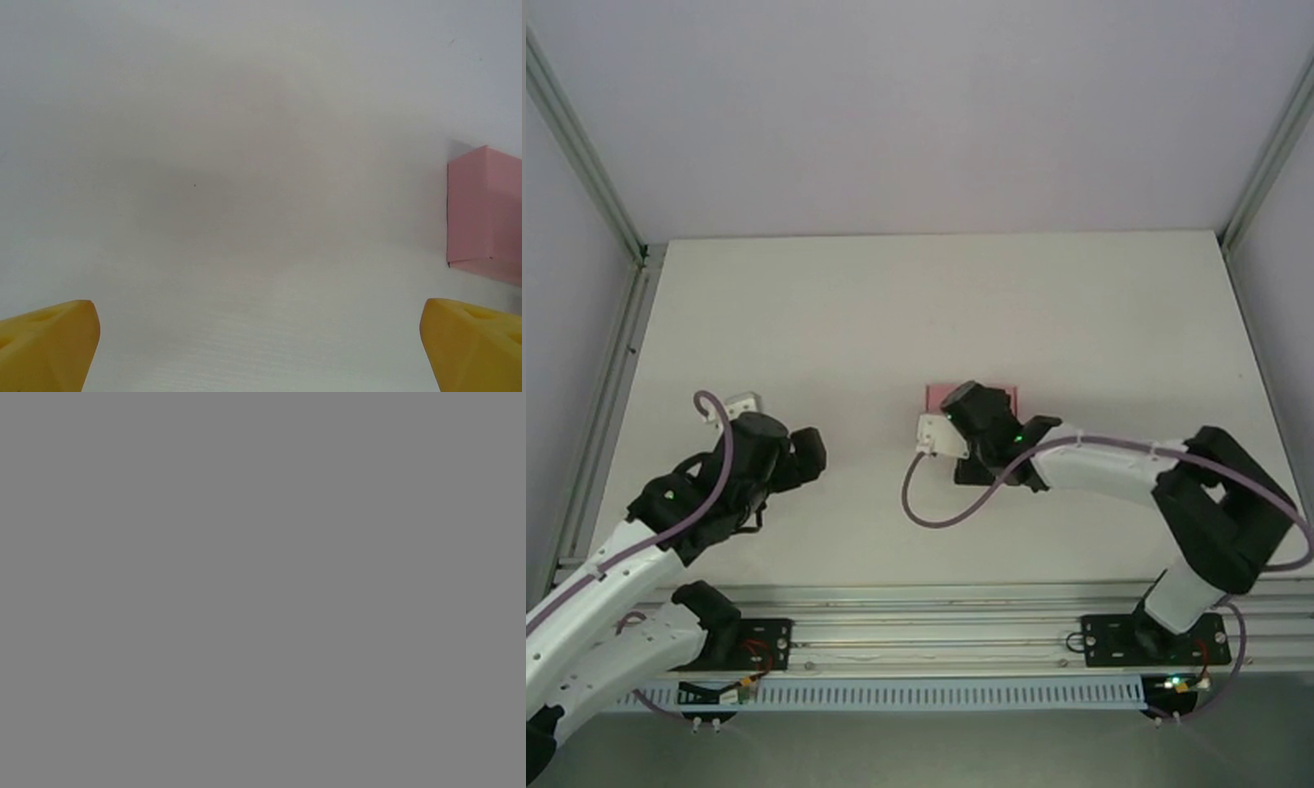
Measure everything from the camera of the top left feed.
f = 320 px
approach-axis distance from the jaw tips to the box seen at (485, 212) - 16 cm
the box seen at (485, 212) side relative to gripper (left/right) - right
